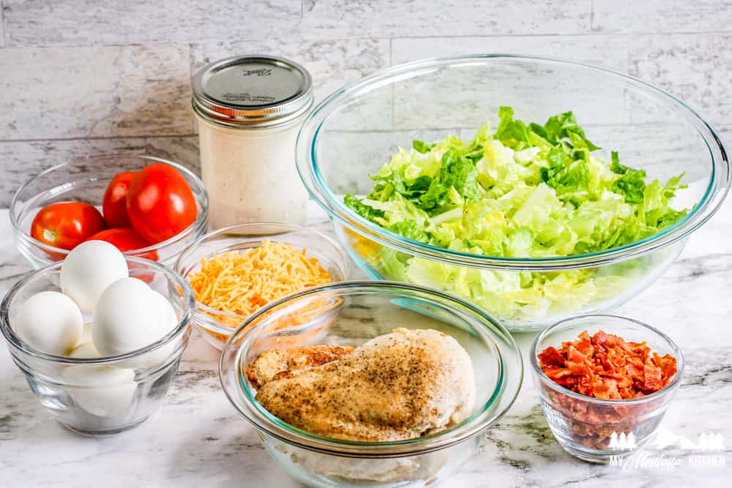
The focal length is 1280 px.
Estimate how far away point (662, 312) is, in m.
0.932
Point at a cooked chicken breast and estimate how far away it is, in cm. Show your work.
Pixel: (380, 390)
Endpoints: (263, 405), (472, 377)
Size in the image = √((472 − 263)² + (405 − 377)²) = 211 px
Actual size ≈ 12.5 cm
Distance from the camera = focal length × actual size / size in the image = 1280 × 12.5 / 211 = 75.8 cm
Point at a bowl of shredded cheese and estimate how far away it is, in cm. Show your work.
Pixel: (257, 273)
Endpoints: (192, 289), (345, 252)
Size in the image = √((345 − 192)² + (289 − 252)²) = 157 px
Actual size ≈ 11.2 cm
Distance from the camera = focal length × actual size / size in the image = 1280 × 11.2 / 157 = 91.3 cm
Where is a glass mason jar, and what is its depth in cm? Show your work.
Pixel: (252, 137)
Endpoints: (250, 55), (253, 221)
Size in the image = √((253 − 250)² + (221 − 55)²) = 166 px
Actual size ≈ 12.4 cm
Distance from the camera = focal length × actual size / size in the image = 1280 × 12.4 / 166 = 95.6 cm
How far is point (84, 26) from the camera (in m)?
1.008
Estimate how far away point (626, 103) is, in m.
0.997
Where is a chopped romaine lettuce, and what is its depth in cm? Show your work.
Pixel: (514, 212)
Endpoints: (345, 200), (684, 212)
Size in the image = √((684 − 345)² + (212 − 200)²) = 339 px
Actual size ≈ 24.3 cm
Distance from the camera = focal length × actual size / size in the image = 1280 × 24.3 / 339 = 91.8 cm
